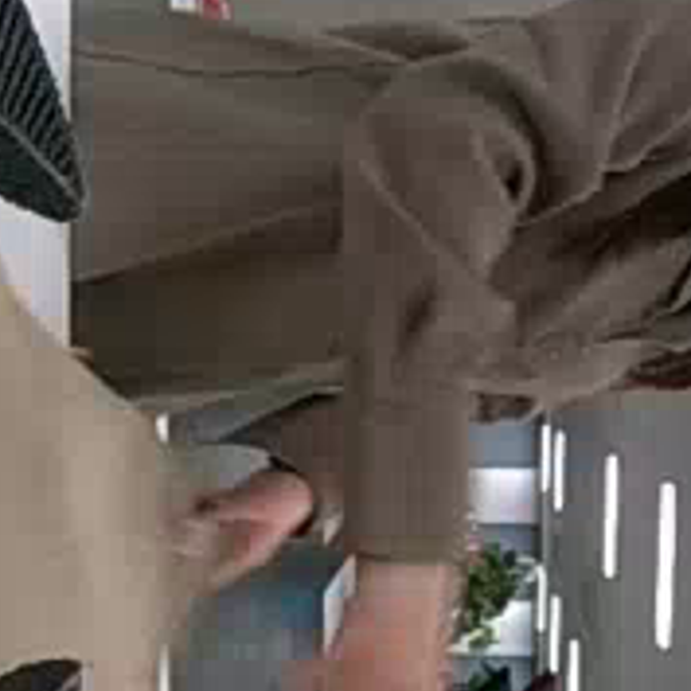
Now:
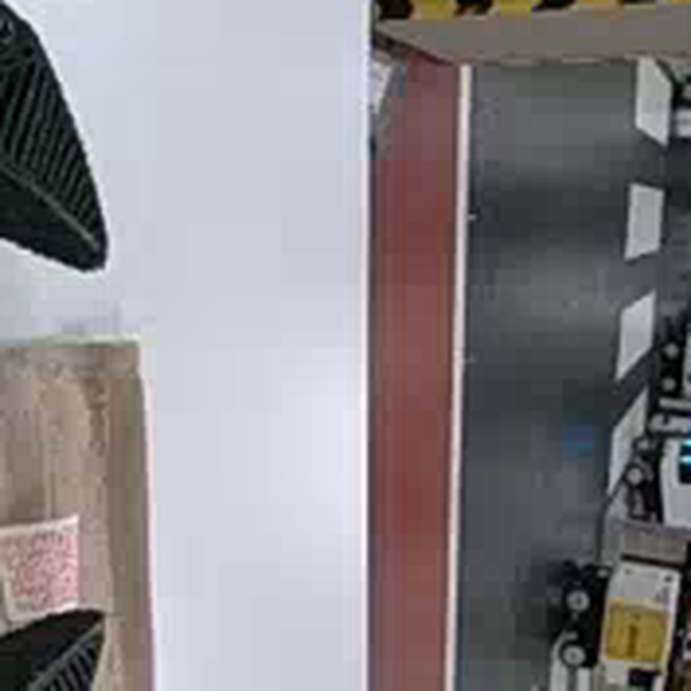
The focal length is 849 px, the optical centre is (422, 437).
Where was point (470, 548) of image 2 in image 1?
out of view
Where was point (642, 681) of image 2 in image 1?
out of view
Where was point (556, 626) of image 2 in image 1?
out of view
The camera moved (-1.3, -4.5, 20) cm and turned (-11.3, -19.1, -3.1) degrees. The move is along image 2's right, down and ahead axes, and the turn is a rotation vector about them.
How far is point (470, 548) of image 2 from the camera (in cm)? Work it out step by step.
In image 1: out of view, so can't triangulate
Estimated depth ~ 357.4 cm
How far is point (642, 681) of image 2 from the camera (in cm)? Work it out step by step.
In image 1: out of view, so can't triangulate
Estimated depth ~ 534.4 cm
